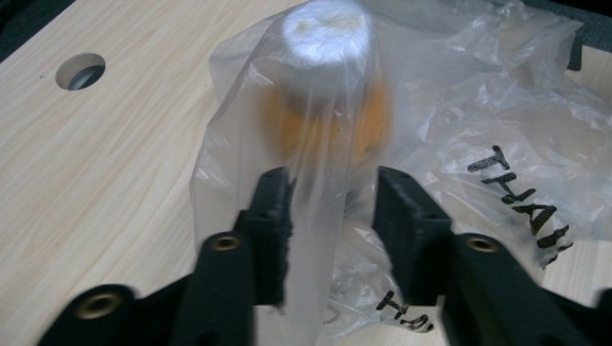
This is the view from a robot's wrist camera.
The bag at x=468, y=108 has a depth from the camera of 22.6 cm.
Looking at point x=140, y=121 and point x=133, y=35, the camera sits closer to point x=140, y=121.
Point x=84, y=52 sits 32.7 cm from the camera.
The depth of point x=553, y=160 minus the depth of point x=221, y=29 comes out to -12.7 cm.
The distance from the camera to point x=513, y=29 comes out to 25.9 cm.
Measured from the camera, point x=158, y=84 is 30.6 cm away.
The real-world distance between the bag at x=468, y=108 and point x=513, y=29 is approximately 9.7 cm.
